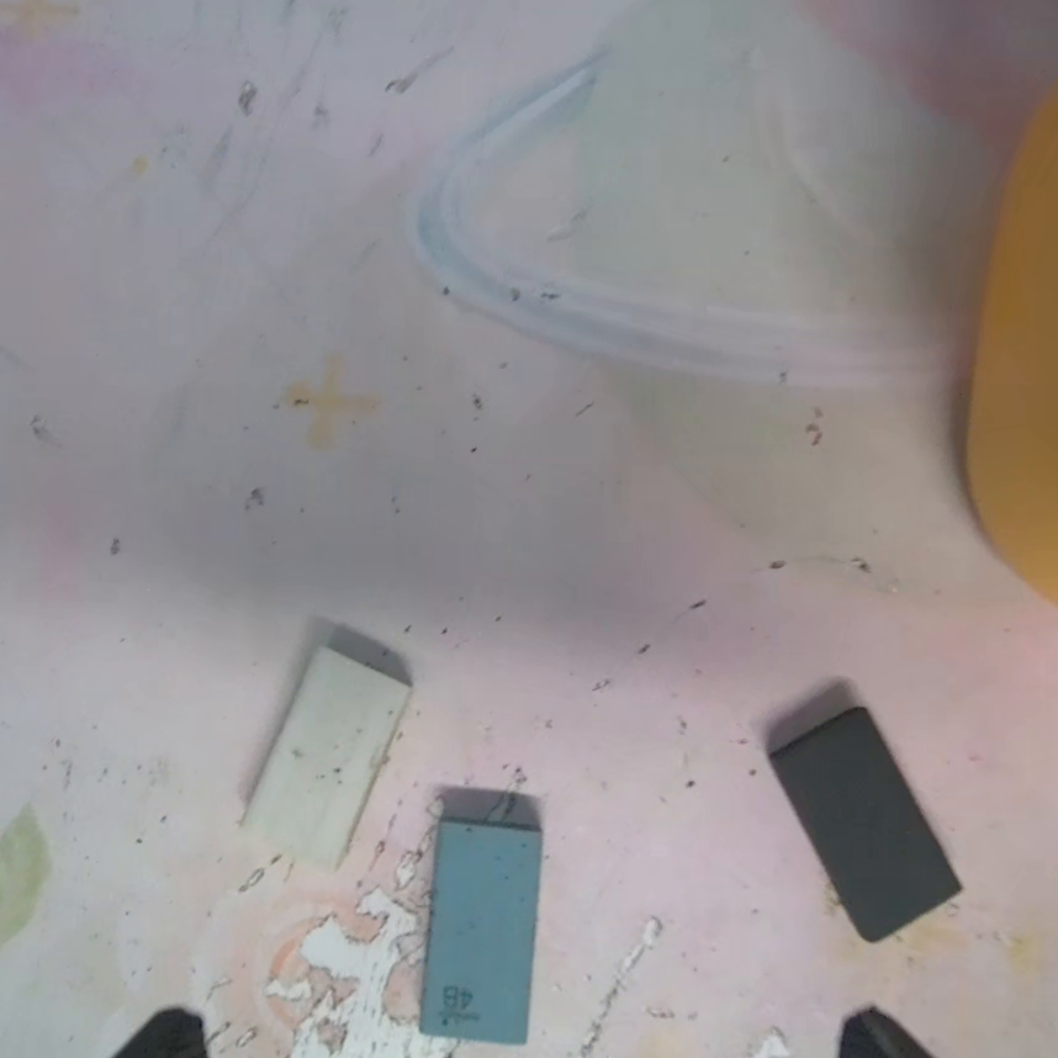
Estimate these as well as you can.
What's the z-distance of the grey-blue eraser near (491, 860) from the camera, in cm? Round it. It's about 19 cm away.
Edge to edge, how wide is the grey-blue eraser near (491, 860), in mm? Close to 25 mm.
